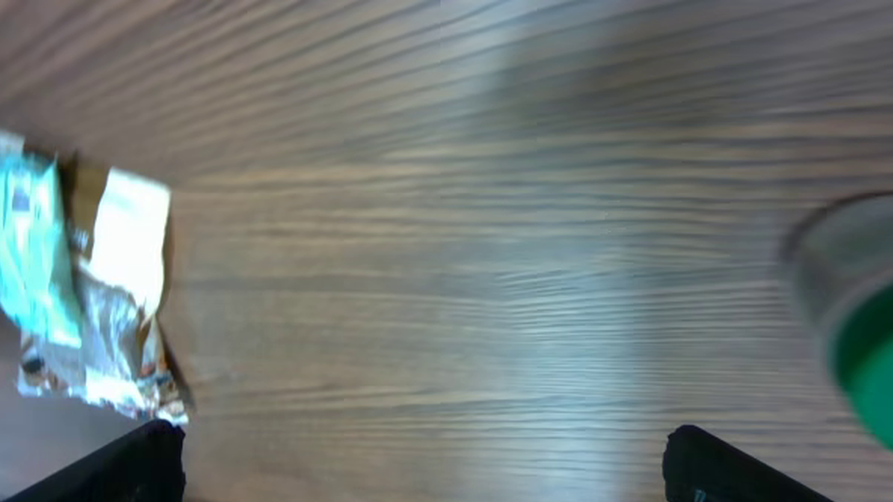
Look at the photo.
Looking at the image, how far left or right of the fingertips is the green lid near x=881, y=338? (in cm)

13.9 cm right

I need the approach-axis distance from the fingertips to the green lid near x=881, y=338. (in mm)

approx. 58 mm

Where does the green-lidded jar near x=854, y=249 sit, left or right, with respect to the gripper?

right

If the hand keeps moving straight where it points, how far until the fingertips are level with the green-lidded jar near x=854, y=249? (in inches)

approx. 4.0 in

